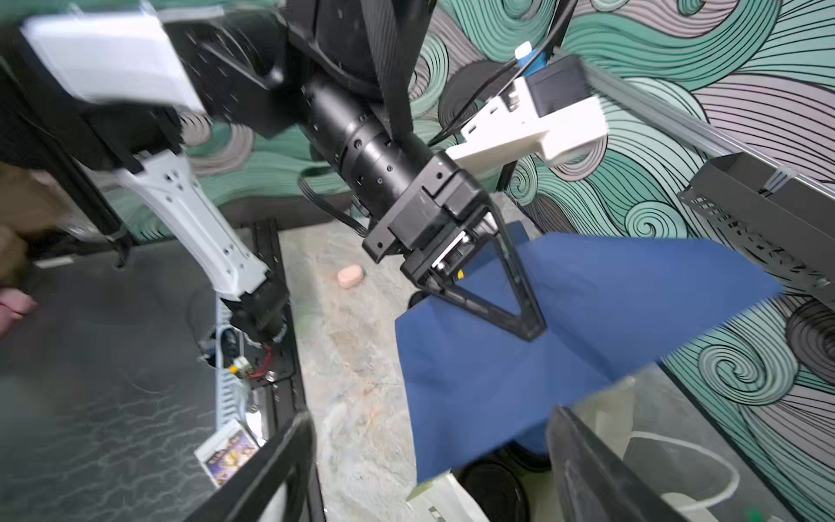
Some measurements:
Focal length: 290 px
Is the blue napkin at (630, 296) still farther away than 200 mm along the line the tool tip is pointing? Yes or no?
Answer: no
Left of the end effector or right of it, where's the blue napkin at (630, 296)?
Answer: right
